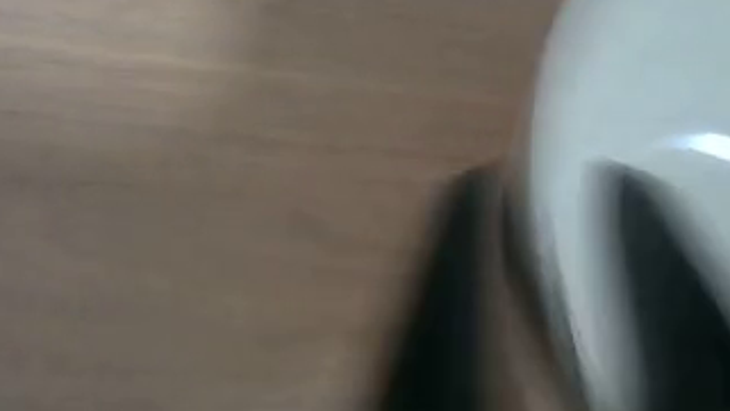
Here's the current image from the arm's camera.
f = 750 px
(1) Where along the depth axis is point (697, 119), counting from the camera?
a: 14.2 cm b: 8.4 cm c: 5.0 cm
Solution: a
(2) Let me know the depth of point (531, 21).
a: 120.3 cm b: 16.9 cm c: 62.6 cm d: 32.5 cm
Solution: b
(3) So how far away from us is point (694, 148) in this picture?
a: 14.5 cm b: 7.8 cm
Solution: a
